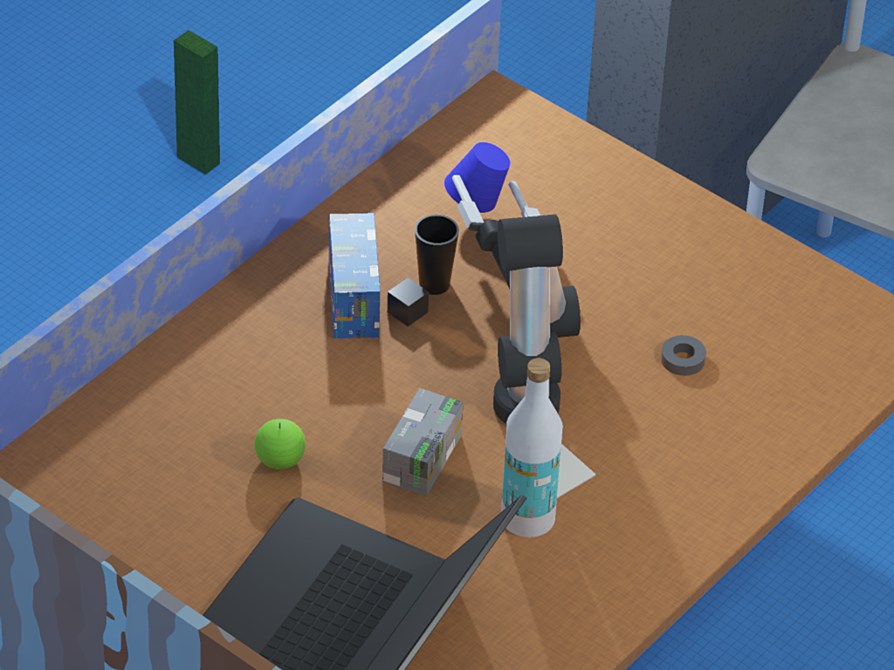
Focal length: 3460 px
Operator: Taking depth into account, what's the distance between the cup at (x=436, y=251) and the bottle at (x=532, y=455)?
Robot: 0.49 meters
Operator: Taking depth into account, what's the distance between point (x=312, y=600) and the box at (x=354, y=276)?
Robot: 0.56 meters
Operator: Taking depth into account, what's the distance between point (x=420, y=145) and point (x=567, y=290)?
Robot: 0.49 meters
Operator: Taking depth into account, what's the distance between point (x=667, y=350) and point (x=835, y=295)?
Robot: 0.30 meters
